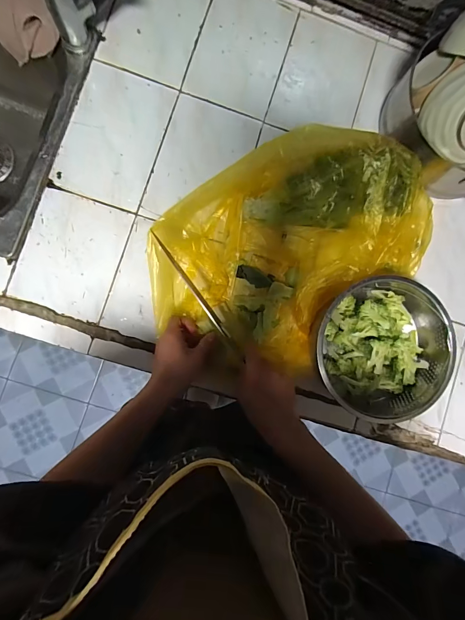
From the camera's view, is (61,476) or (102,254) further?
(102,254)

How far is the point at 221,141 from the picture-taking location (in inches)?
21.67

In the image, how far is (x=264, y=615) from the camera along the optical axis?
0.201 metres

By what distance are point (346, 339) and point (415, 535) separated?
123.0 centimetres

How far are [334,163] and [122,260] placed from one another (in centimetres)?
35.5

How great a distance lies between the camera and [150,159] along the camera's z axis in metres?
0.536

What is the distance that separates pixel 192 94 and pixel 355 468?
130.9 cm

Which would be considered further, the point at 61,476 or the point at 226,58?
the point at 226,58

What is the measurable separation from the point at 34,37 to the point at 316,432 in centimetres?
131.5

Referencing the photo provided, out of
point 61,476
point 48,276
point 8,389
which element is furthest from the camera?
point 8,389

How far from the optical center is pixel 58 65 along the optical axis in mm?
553

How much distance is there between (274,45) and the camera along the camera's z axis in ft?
1.836

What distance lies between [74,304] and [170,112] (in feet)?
1.158

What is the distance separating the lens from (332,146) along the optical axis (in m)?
0.455

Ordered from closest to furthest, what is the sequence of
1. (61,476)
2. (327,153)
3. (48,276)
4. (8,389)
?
(61,476) < (327,153) < (48,276) < (8,389)

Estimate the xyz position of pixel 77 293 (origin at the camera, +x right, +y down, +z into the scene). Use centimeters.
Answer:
(-24.4, -2.5, 51.4)

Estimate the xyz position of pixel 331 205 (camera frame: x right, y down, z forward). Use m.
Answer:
(0.151, -0.160, 0.497)

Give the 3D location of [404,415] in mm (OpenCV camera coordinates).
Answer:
(253, 156, 481)

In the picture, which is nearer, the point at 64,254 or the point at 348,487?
the point at 348,487

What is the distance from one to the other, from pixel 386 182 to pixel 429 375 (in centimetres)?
30.4

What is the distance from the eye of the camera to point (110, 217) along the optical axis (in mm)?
523

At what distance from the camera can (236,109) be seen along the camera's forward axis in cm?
55.6

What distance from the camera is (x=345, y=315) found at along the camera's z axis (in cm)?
52.1
